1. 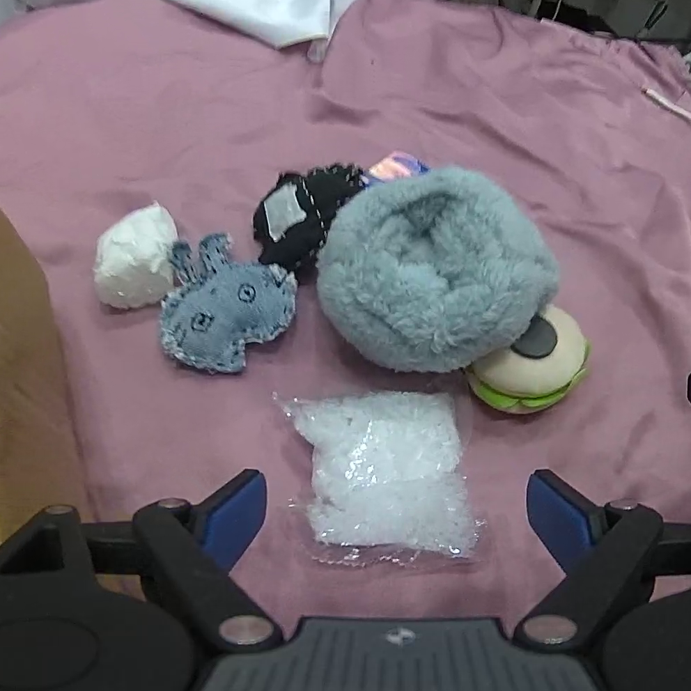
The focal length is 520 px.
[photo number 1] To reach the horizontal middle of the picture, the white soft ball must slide right.
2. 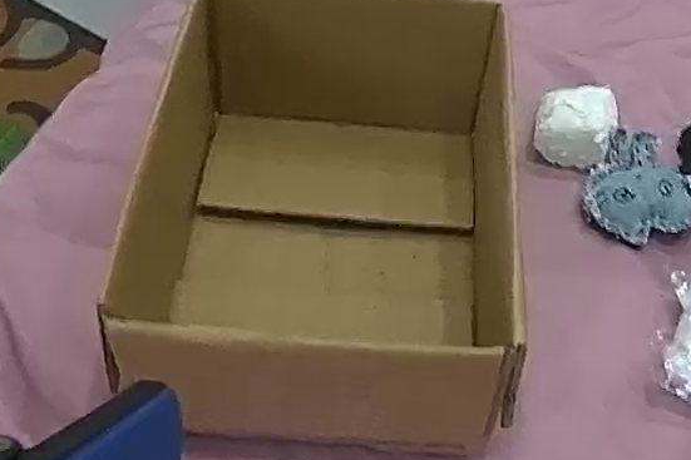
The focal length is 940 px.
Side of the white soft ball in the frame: right.
